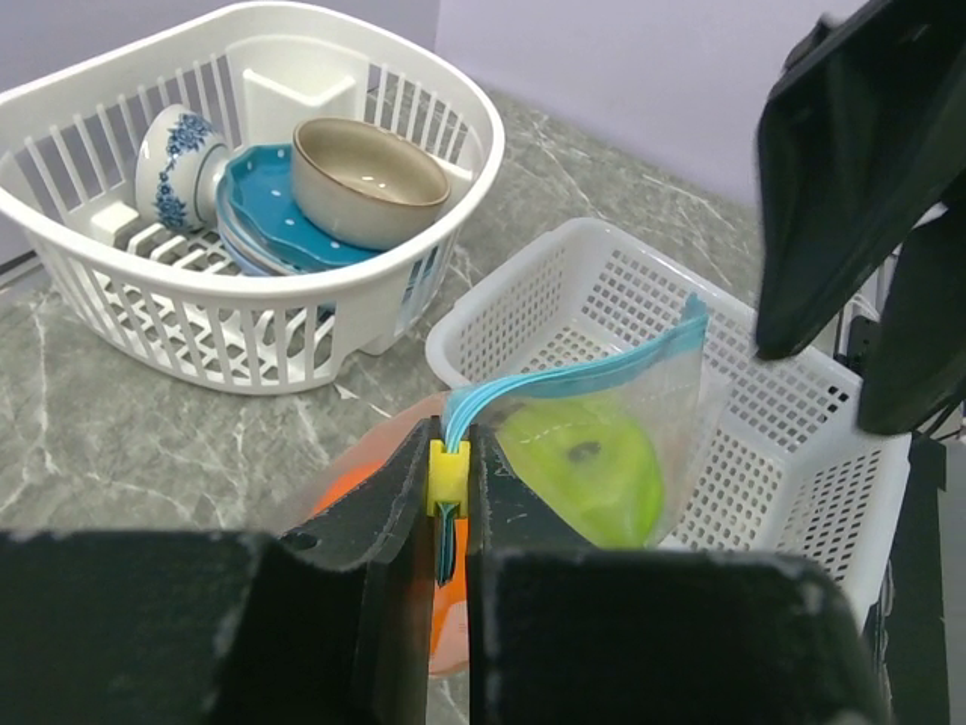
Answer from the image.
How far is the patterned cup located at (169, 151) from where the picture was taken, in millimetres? 500 millimetres
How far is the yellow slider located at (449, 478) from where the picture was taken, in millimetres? 120 millimetres
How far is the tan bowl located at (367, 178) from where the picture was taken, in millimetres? 591 millimetres
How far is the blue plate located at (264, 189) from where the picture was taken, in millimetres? 535 millimetres
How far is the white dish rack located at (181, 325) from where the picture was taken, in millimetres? 406 millimetres
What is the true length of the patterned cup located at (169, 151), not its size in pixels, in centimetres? 10.9 centimetres
